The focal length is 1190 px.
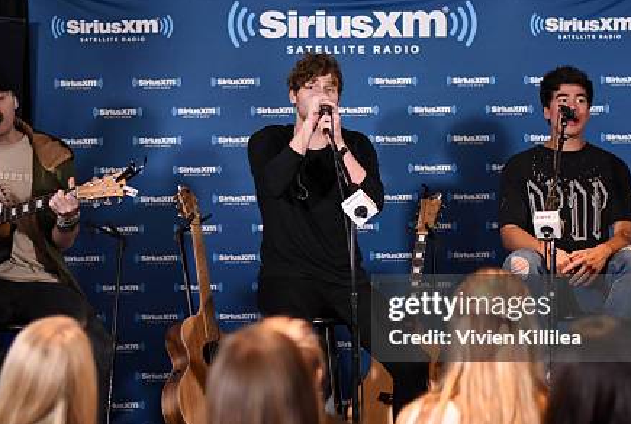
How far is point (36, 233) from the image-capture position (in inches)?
207

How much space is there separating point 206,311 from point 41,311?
74 cm

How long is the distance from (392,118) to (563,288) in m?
1.53

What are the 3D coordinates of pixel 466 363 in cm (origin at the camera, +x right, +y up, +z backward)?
(37, -37, -293)

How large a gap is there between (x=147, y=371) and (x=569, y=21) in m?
2.98

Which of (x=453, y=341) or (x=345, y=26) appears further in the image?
(x=345, y=26)

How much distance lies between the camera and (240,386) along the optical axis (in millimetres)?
2189

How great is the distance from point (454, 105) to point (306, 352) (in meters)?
3.76

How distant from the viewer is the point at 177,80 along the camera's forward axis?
6.48m

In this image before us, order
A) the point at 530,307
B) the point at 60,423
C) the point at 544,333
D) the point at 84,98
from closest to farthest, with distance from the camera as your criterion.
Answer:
the point at 60,423, the point at 530,307, the point at 544,333, the point at 84,98

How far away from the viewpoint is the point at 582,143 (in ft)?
19.4

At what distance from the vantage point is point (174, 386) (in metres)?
5.21

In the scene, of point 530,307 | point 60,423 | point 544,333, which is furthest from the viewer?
point 544,333

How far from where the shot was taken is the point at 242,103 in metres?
6.48

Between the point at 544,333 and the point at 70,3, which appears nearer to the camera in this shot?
the point at 544,333

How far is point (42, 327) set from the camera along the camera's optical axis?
2505 millimetres

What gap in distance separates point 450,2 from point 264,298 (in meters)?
2.28

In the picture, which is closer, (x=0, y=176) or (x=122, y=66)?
(x=0, y=176)

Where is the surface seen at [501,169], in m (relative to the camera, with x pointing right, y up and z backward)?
(1.01, 0.23, -6.50)

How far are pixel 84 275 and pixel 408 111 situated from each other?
1968 mm

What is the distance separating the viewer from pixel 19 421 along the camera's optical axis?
2.46 metres

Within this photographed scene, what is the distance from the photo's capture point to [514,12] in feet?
21.5

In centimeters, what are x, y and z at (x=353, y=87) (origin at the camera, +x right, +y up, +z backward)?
(21, 68, -652)
